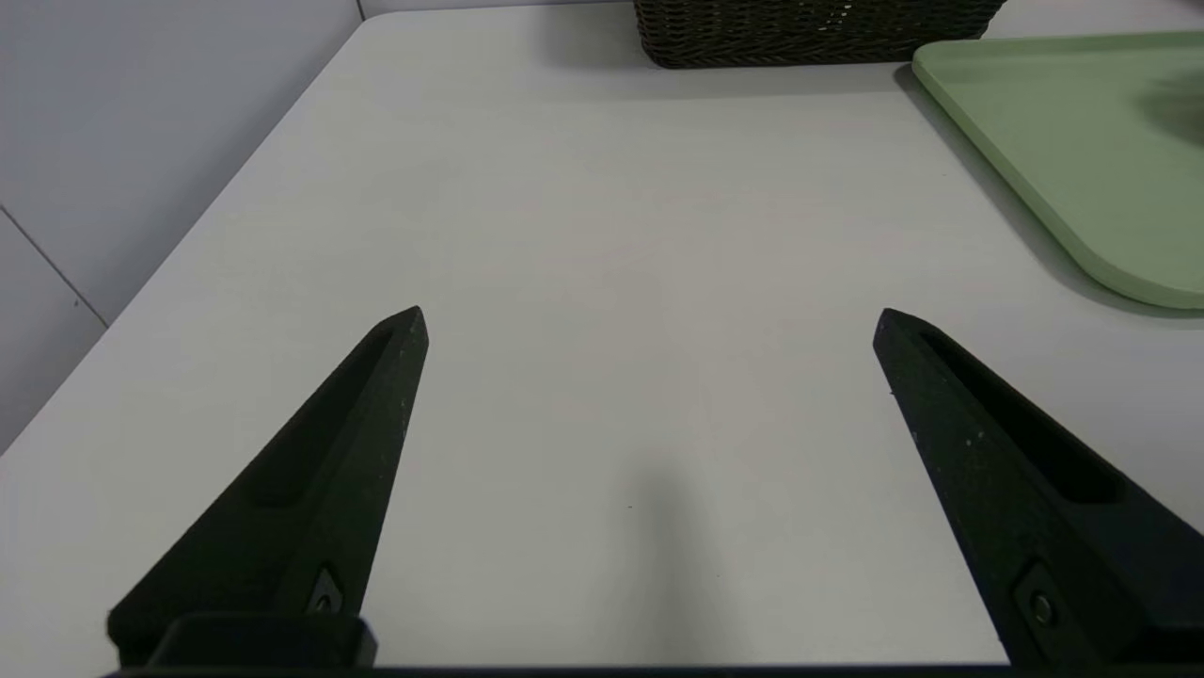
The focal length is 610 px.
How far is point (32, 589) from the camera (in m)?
0.185
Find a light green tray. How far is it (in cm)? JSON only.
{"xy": [1076, 109], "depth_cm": 36.4}
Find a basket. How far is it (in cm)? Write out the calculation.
Position in the image: (700, 34)
Endpoints: (641, 33), (980, 33)
Size in pixels = 980 - 641 = 339 px
True size ≈ 23.9 cm
Depth = focal length × true size / size in pixels = 610 × 23.9 / 339 = 43.0 cm
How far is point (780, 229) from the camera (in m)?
0.298
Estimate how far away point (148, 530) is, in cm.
19.7
